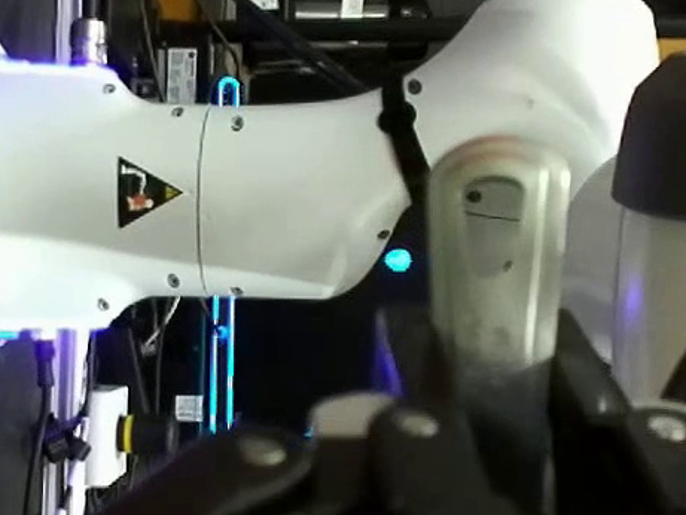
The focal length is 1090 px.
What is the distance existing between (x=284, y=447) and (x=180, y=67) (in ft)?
3.824

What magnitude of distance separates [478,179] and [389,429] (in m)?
0.038

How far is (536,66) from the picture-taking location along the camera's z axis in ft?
1.997

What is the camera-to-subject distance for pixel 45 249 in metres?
0.595

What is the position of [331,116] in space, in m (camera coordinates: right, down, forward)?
(-0.007, -0.080, 0.620)

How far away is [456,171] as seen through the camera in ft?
0.487

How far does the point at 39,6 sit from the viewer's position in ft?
2.513

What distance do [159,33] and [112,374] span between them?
18.32 inches

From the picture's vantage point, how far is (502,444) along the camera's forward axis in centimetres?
14.8

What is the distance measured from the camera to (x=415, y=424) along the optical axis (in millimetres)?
128

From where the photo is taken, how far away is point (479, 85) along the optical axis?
2.000 feet

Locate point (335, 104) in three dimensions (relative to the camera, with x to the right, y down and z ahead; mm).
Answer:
(-5, -88, 628)

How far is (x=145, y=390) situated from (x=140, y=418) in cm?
14.0

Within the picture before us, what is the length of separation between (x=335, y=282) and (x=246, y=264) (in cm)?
5.4

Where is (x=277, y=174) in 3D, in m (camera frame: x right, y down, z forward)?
(-0.037, -0.046, 0.605)

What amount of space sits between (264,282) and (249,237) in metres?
0.032

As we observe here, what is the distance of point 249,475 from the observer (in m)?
0.114

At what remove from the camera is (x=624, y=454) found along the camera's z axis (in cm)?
12.5

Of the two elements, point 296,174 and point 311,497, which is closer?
point 311,497
